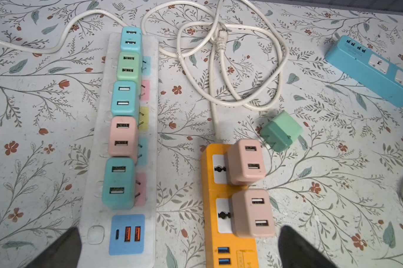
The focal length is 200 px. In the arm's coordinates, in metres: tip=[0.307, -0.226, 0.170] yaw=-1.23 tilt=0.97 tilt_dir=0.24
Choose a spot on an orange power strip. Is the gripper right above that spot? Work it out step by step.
Orange power strip: at (209, 187)
Where the gripper would land: (159, 237)
Offset right in the picture ≈ 0.054 m
Offset up in the picture ≈ 0.049 m
Picture right, in the arm's axes = (cos(yaw), sin(yaw)) = (cos(-1.23), sin(-1.23)) = (0.334, -0.942)
Picture up, in the arm's axes = (-sin(yaw), cos(yaw)) = (0.942, 0.334)
Move = offset right * picture right + offset up * picture up = 0.054 * (0.334, -0.942) + 0.049 * (0.942, 0.334) = (0.064, -0.035) m
Goal = tip + move = (0.307, -0.226) + (0.064, -0.035) = (0.371, -0.261) m
Length of the move = sqrt(0.064^2 + (-0.035)^2) = 0.073 m
Lined up (within 0.02 m)? 0.073 >= 0.02, so no
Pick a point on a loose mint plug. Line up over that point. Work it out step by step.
Loose mint plug: at (280, 131)
Where the gripper would land: (159, 237)
Offset right in the picture ≈ 0.164 m
Offset up in the picture ≈ 0.124 m
Picture right, in the arm's axes = (cos(yaw), sin(yaw)) = (cos(-1.23), sin(-1.23)) = (0.334, -0.942)
Picture up, in the arm's axes = (-sin(yaw), cos(yaw)) = (0.942, 0.334)
Move = offset right * picture right + offset up * picture up = 0.164 * (0.334, -0.942) + 0.124 * (0.942, 0.334) = (0.172, -0.113) m
Goal = tip + move = (0.307, -0.226) + (0.172, -0.113) = (0.479, -0.339) m
Length of the move = sqrt(0.172^2 + (-0.113)^2) = 0.206 m
Already lined up (within 0.02 m)? 0.206 >= 0.02, so no
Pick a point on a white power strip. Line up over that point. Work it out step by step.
White power strip: at (92, 162)
Where the gripper would land: (159, 237)
Offset right in the picture ≈ -0.083 m
Offset up in the picture ≈ 0.072 m
Picture right, in the arm's axes = (cos(yaw), sin(yaw)) = (cos(-1.23), sin(-1.23)) = (0.334, -0.942)
Picture up, in the arm's axes = (-sin(yaw), cos(yaw)) = (0.942, 0.334)
Move = offset right * picture right + offset up * picture up = -0.083 * (0.334, -0.942) + 0.072 * (0.942, 0.334) = (0.040, 0.102) m
Goal = tip + move = (0.307, -0.226) + (0.040, 0.102) = (0.347, -0.124) m
Length of the move = sqrt(0.040^2 + 0.102^2) = 0.110 m
Already lined up (within 0.02 m)? 0.110 >= 0.02, so no
